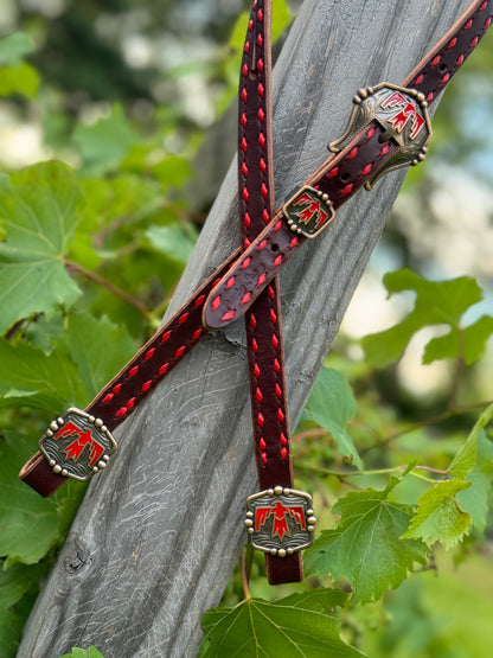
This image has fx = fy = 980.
**Question:** what depth is the copper toned hardware at pixel (394, 122) at
(Unit: meters) Leave out the unit.
**Answer:** 0.429

**Question:** How wide is the square thunderbird concho at pixel (77, 445) where the fingers would close on it? (Unit: meters) Leave out the unit.
**Answer:** 0.035

**Question:** Work out how far the grape leaf at pixel (431, 313) is from the green leaf at pixel (367, 544). (Unit: meters) Leave out the unit.
**Answer:** 0.189

**Question:** Looking at the picture, what's the actual width of the copper toned hardware at pixel (394, 122)? (Unit: meters) Leave out the unit.
**Answer:** 0.046

